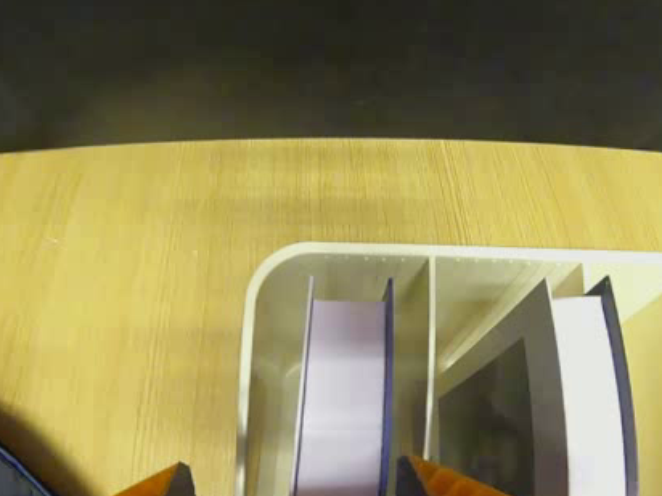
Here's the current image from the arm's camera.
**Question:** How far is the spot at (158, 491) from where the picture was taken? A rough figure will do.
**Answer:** 12 cm.

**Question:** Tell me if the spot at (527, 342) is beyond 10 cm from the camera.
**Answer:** Yes.

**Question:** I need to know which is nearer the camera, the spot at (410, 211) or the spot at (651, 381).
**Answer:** The spot at (651, 381).

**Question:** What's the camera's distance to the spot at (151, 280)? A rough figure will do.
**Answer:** 42 cm.

